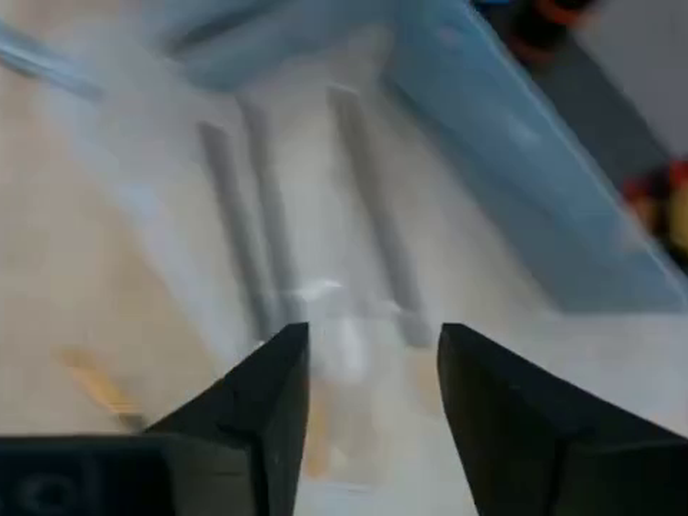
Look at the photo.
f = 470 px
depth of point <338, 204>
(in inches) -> 8.9 in
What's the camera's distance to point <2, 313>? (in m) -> 0.183 m
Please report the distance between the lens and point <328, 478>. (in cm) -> 19.6 cm
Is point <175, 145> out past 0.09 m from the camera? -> yes
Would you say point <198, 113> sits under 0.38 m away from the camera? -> yes
